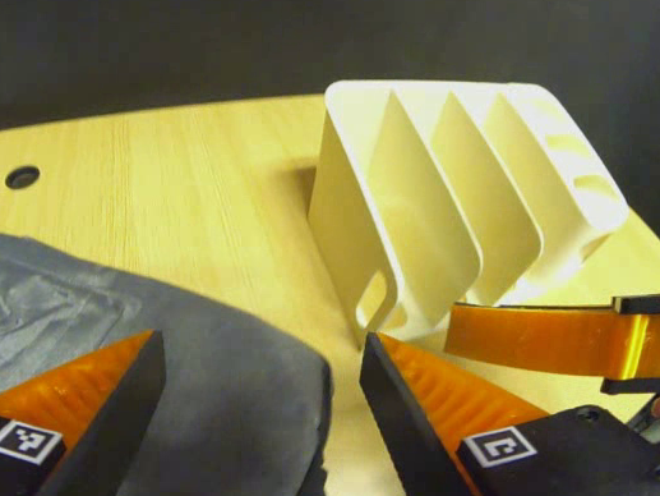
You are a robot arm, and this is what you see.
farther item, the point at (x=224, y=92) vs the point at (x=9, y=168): The point at (x=224, y=92)
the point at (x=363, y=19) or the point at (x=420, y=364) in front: The point at (x=420, y=364)
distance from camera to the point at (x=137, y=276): 35.8 centimeters
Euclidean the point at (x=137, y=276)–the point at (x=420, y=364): 31.0 centimeters
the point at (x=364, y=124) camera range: 43.5 centimeters
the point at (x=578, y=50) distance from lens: 79.4 centimeters
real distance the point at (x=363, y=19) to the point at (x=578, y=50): 66.6 centimeters
